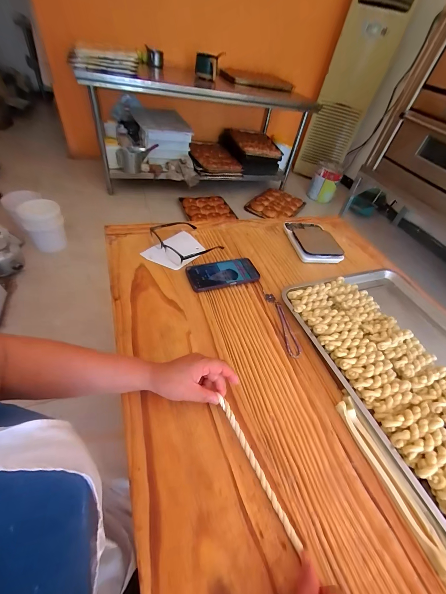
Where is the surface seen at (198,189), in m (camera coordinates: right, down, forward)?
(-0.214, -0.948, 2.260)

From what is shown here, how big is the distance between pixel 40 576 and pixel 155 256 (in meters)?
0.511

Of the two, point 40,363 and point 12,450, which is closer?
point 12,450

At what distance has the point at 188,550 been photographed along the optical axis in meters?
0.283

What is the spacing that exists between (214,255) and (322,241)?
341mm

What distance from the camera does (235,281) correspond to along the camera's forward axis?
0.569 m

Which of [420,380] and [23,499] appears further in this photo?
[420,380]

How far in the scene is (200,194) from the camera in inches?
89.03

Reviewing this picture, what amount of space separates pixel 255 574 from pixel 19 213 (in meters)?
1.841

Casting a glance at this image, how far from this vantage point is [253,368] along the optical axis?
448mm

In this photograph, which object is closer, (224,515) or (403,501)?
(224,515)

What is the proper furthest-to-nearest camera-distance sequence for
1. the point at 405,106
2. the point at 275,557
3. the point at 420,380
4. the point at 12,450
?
1. the point at 405,106
2. the point at 420,380
3. the point at 275,557
4. the point at 12,450

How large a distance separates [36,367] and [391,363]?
558 millimetres

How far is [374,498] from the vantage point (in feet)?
1.127

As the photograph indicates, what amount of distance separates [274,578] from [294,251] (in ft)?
1.995

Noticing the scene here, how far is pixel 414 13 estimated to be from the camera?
4.976ft

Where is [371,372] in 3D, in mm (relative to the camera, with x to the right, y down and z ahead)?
(255, 130, 440)

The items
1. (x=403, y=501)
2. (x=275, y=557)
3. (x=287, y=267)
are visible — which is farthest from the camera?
(x=287, y=267)

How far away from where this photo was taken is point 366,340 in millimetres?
485

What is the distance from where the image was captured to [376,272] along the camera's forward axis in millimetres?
658

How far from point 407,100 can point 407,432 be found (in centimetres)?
166.7

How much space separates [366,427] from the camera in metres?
0.397

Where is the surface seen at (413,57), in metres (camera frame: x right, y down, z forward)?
(1.244, -1.567, 1.672)
